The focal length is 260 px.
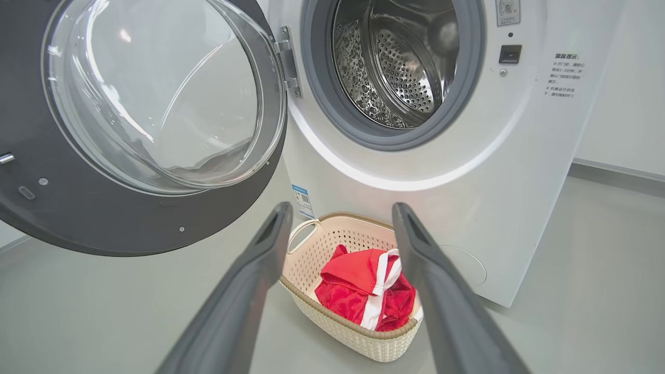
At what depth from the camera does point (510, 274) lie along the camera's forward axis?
44.3 cm

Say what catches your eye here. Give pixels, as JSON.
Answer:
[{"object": "white wall", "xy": [624, 103]}]

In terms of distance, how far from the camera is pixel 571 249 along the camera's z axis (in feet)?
1.98

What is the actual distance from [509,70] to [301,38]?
35.3 centimetres

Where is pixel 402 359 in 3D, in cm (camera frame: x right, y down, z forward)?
(13.0, 27.6, 46.2)

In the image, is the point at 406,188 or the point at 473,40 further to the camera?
the point at 406,188

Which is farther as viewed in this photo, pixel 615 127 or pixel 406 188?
pixel 615 127

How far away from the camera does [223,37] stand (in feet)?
1.16

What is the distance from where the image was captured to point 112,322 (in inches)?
24.21

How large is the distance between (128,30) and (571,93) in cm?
50.7

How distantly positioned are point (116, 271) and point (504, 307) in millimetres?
1050

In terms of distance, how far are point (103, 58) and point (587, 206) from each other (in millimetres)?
1103

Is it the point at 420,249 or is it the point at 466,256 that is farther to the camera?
the point at 466,256

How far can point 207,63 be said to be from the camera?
13.63 inches

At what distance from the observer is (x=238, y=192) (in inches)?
17.29

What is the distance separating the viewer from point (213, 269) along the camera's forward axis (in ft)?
2.38

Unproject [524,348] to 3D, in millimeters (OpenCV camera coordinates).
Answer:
(343, 249, 440)

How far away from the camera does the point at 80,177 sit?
27.4 centimetres
